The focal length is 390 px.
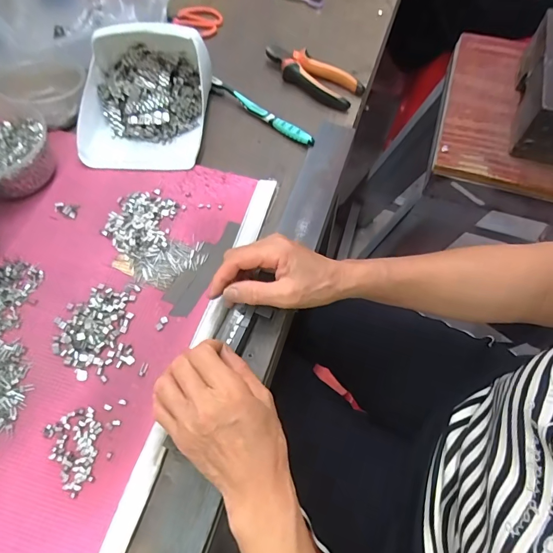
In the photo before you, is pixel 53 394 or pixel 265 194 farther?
pixel 265 194

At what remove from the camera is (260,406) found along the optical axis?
0.988 feet

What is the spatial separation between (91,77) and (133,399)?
0.41 meters

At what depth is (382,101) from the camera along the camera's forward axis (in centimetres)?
136.0

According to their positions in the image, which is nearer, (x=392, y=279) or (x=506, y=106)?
(x=392, y=279)

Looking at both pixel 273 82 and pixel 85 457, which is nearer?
pixel 85 457

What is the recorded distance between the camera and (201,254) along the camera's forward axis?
42.7cm

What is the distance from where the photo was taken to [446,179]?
54.6 cm

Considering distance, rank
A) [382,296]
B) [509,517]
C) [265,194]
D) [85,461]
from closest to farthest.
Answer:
1. [509,517]
2. [85,461]
3. [382,296]
4. [265,194]

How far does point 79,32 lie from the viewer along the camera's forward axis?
598 millimetres

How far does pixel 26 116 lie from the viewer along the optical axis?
467 millimetres

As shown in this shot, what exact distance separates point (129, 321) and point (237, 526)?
214mm

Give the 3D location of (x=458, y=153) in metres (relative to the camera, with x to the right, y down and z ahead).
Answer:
(0.251, -0.170, 0.540)

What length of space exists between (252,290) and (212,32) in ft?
1.61

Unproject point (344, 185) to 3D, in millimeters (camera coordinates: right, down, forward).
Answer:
(281, -376, 1621)

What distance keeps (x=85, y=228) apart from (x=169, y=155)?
137mm

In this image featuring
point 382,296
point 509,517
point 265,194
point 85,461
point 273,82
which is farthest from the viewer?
point 273,82

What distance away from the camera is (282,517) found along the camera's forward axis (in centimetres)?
27.7

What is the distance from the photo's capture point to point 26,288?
1.344ft

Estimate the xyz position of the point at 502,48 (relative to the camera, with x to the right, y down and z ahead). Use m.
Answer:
(0.370, -0.374, 0.640)

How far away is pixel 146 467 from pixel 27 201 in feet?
1.10

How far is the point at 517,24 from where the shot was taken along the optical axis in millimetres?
1059

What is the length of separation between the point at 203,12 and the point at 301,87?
0.741 feet
